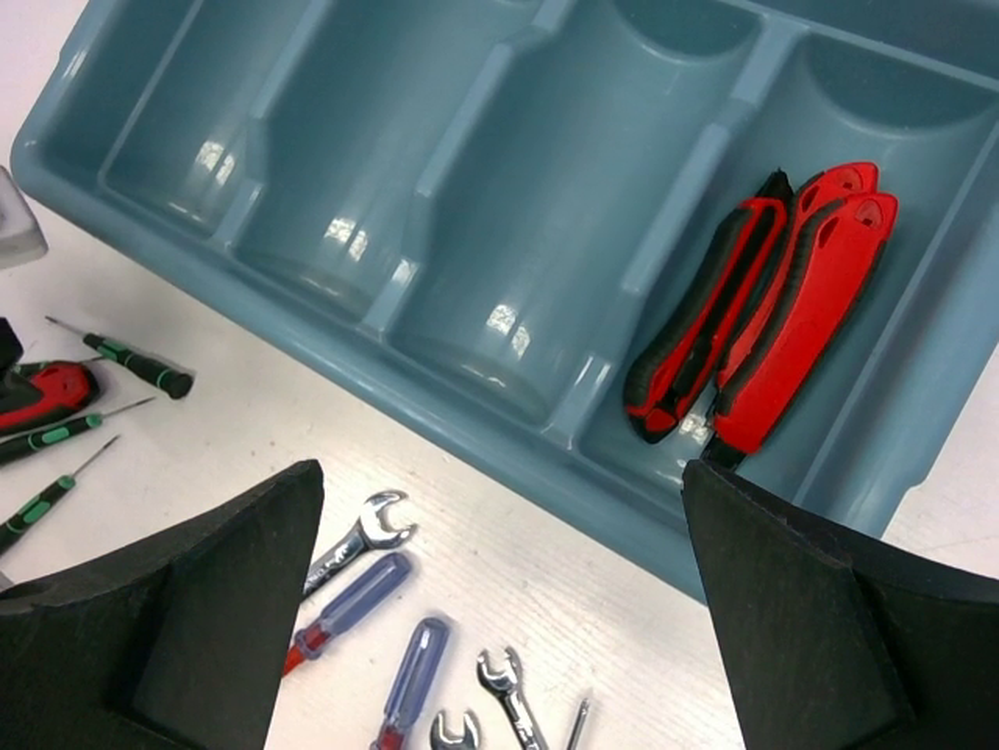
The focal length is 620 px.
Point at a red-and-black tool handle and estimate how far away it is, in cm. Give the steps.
Pixel: (667, 378)
Opposite edges: (635, 428), (788, 183)
Apparent size = sqrt((788 - 635)**2 + (428 - 183)**2) = 289 px
Physical size ~ 15.5 cm
Depth = focal length * physical size / apparent size = 620 * 15.5 / 289 = 33.3 cm
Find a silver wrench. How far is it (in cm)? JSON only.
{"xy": [369, 535], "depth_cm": 37.7}
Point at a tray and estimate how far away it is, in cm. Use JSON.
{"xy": [459, 202], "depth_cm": 33.9}
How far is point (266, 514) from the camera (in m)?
0.114
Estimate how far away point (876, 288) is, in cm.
30.4
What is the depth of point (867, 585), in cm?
7.4
